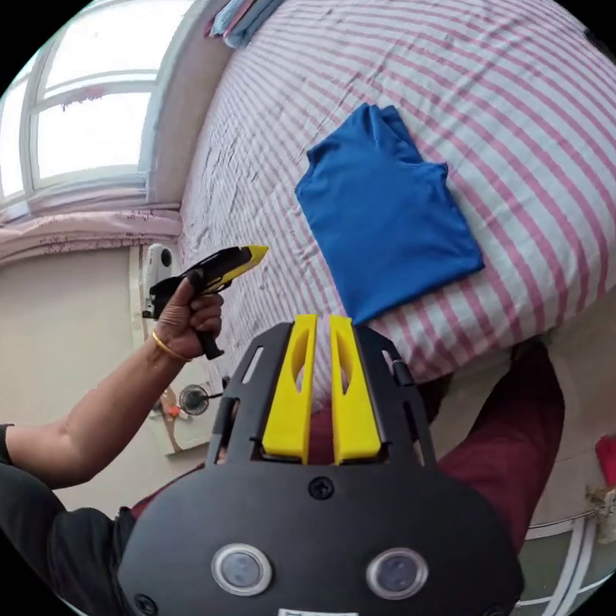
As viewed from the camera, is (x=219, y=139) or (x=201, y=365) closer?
(x=219, y=139)

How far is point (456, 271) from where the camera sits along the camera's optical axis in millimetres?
286

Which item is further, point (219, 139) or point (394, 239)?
point (219, 139)

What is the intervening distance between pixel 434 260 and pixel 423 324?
116 millimetres

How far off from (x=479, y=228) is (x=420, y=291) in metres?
0.144

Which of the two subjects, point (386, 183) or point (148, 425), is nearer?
point (386, 183)

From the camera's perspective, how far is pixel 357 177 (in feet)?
1.352

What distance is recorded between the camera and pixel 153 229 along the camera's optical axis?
231.4 centimetres

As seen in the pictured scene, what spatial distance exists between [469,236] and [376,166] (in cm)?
23.0

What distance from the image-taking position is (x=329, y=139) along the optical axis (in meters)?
0.444

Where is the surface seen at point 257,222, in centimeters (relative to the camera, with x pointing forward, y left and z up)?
(83.9, 20.4, 34.8)

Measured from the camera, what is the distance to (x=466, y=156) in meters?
0.253

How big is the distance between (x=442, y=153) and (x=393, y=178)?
0.347 feet

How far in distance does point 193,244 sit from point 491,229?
2.224 meters

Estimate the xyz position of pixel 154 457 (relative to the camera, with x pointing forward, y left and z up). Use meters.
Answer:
(1.349, 1.372, -1.270)

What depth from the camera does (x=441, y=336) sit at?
1.085 feet

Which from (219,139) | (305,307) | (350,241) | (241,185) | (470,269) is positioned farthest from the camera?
(219,139)

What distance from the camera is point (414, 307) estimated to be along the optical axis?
36.7 centimetres

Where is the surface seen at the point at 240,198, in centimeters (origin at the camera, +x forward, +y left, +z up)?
(97.1, 33.0, 53.2)

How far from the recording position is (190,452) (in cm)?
153.8

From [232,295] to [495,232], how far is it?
1.180 meters

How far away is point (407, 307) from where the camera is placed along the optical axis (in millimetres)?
381

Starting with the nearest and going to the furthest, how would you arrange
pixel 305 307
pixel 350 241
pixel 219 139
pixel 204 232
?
1. pixel 350 241
2. pixel 305 307
3. pixel 219 139
4. pixel 204 232
